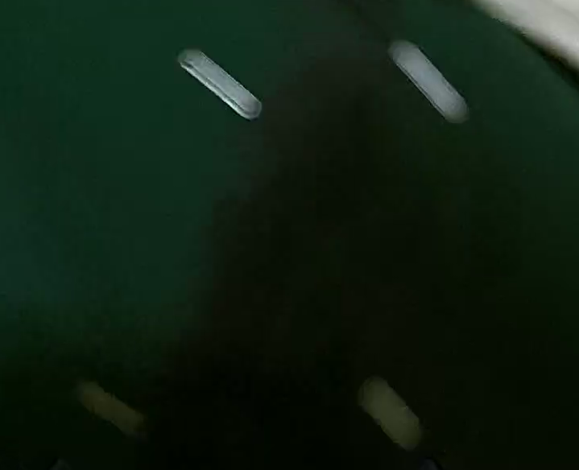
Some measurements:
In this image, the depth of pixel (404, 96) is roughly 18.7 cm.
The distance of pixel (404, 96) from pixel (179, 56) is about 8.6 cm.
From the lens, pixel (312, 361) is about 15.2 cm away.
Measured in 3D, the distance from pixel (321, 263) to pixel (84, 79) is 10.2 cm.
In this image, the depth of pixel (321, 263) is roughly 16.1 cm.
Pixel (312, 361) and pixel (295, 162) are 6.6 cm apart.
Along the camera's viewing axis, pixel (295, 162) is 16.7 cm out.
